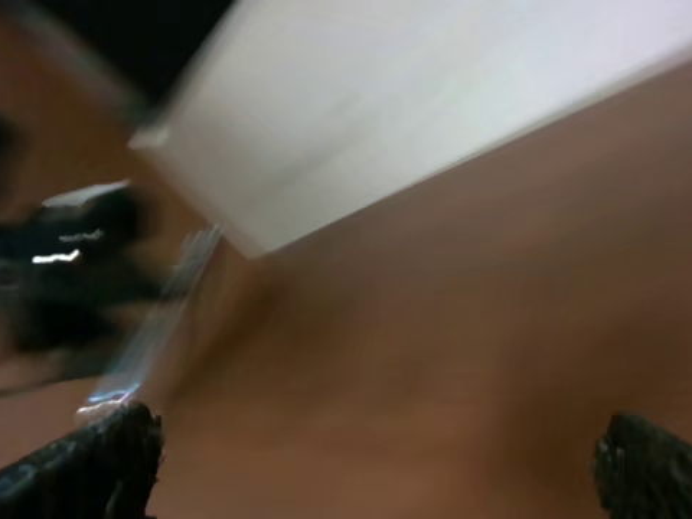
As for pixel [261, 61] and pixel [121, 338], the farther away is pixel [261, 61].
The camera sees pixel [417, 485] at a depth of 31.3 cm.
From the camera's viewpoint, the closer of pixel [136, 136] and pixel [121, 327] is pixel [121, 327].
